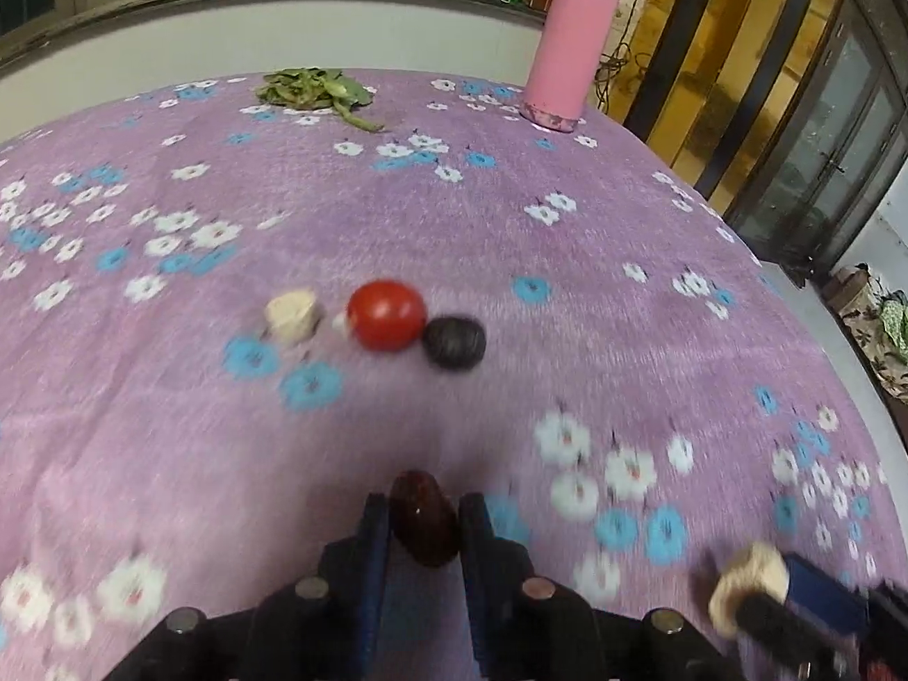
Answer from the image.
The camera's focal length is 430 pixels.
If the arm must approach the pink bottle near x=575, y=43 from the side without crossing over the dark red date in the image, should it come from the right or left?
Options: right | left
right
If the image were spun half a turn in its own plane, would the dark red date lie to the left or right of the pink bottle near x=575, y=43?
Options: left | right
right
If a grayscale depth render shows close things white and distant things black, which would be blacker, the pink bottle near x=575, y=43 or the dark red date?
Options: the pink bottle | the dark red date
the pink bottle
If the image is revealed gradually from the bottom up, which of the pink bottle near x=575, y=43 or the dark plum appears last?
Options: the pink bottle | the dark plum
the pink bottle
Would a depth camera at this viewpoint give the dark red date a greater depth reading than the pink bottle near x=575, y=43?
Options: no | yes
no
